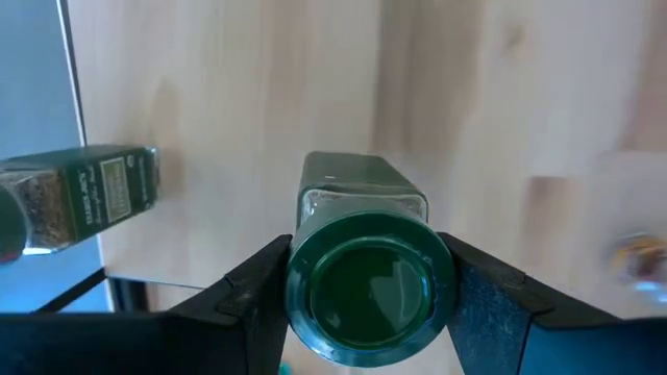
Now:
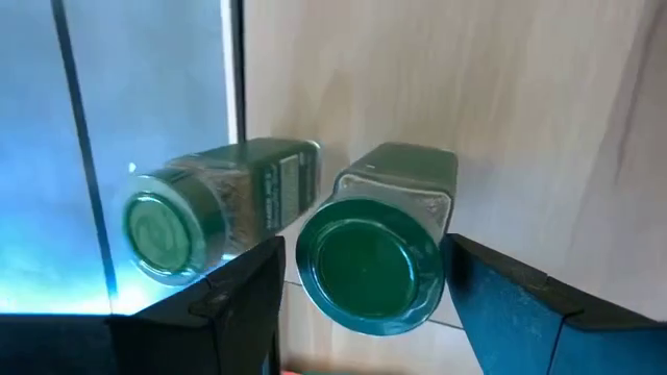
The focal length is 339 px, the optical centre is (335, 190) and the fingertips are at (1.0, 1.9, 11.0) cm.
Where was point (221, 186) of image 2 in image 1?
[23, 186]
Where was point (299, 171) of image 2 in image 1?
[127, 172]
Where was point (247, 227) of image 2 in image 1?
[58, 222]
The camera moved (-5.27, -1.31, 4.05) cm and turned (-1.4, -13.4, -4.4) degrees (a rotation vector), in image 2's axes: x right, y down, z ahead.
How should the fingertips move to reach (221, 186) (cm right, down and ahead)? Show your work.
In image 1: (23, 186)
Lens distortion: small
Without the rotation = (23, 186) rotated by (1.4, 13.4, 4.4) degrees = (146, 161)
Parallax in x = 146 − 221 = -75 px
Pixels from centre = 146 − 335 = -189 px
Depth = (focal length × move right − pixels from centre × move ahead) / parallax = (339 × (-5.27) − (-189) × 4.05) / (-75) = (-1786.53 − (-765.45)) / (-75) = -1021.08 / (-75) = 13.6 cm
Right of the camera = (x − centre x) × depth / focal length = (221 − 335) × 13.6 / 339 = -4.6 cm
Down from the camera = (y − centre y) × depth / focal length = (186 − 190) × 13.6 / 339 = -0.2 cm
Offset = (right, down, depth) − fingertips = (-4.6, -0.2, 13.6) − (1.0, 1.9, 11.0) = (-5.6, -2.1, 2.6) cm
Between the fingers? no
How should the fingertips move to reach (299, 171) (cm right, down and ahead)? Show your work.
In image 1: (127, 172)
Lens distortion: small
Without the rotation = (127, 172) rotated by (1.4, 13.4, 4.4) degrees = (226, 154)
Parallax in x = 226 − 299 = -73 px
Pixels from centre = 226 − 335 = -109 px
Depth = (focal length × move right − pixels from centre × move ahead) / parallax = (339 × (-5.27) − (-109) × 4.05) / (-73) = (-1786.53 − (-441.45)) / (-73) = -1345.08 / (-73) = 18.4 cm
Right of the camera = (x − centre x) × depth / focal length = (299 − 335) × 18.4 / 339 = -2.0 cm
Down from the camera = (y − centre y) × depth / focal length = (171 − 190) × 18.4 / 339 = -1.0 cm
Offset = (right, down, depth) − fingertips = (-2.0, -1.0, 18.4) − (1.0, 1.9, 11.0) = (-3.0, -2.9, 7.4) cm
Between the fingers? no
